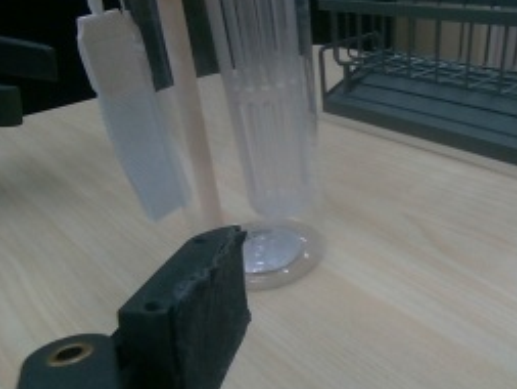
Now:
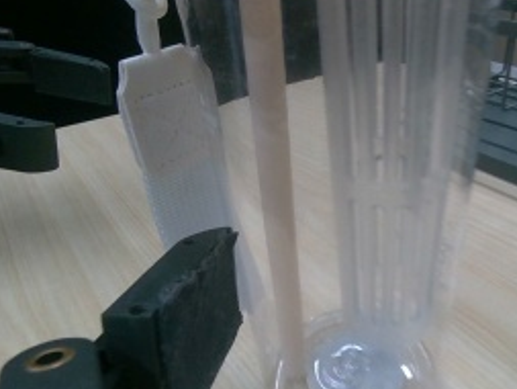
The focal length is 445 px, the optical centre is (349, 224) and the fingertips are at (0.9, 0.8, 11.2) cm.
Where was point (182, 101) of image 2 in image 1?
[121, 46]
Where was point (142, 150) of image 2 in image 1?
[96, 78]
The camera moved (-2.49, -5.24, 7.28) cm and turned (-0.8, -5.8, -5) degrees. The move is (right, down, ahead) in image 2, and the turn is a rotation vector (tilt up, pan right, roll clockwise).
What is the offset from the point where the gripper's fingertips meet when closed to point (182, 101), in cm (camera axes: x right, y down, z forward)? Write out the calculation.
In image 1: (121, 46)
Lens distortion: small
With the camera's turn undone = (121, 46) rotated by (0.8, 5.8, 5) degrees = (190, 30)
Disparity in y = 30 - 101 = -71 px
Pixels from centre = 30 - 224 = -194 px
Depth = (focal length * move down - pixels from centre * move ahead) / disparity = (445 * (-5.24) - (-194) * 7.28) / (-71) = (-2331.8 - (-1412.32)) / (-71) = -919.48 / (-71) = 13.0 cm
Right of the camera = (x - centre x) * depth / focal length = (182 - 349) * 13.0 / 445 = -4.9 cm
Down from the camera = (y - centre y) * depth / focal length = (101 - 224) * 13.0 / 445 = -3.6 cm
Offset = (right, down, depth) - fingertips = (-4.9, -3.6, 13.0) - (0.9, 0.8, 11.2) = (-5.8, -4.4, 1.8) cm
Would the fingertips close on that exact spot? no
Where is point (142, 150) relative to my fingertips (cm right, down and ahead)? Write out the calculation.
In image 1: (96, 78)
Lens distortion: small
With the camera's turn undone = (96, 78) rotated by (0.8, 5.8, 5) degrees = (164, 60)
Disparity in y = 60 - 150 = -90 px
Pixels from centre = 60 - 224 = -164 px
Depth = (focal length * move down - pixels from centre * move ahead) / disparity = (445 * (-5.24) - (-164) * 7.28) / (-90) = (-2331.8 - (-1193.92)) / (-90) = -1137.88 / (-90) = 12.6 cm
Right of the camera = (x - centre x) * depth / focal length = (142 - 349) * 12.6 / 445 = -5.9 cm
Down from the camera = (y - centre y) * depth / focal length = (150 - 224) * 12.6 / 445 = -2.1 cm
Offset = (right, down, depth) - fingertips = (-5.9, -2.1, 12.6) - (0.9, 0.8, 11.2) = (-6.8, -2.9, 1.4) cm
Would the fingertips close on that exact spot? no
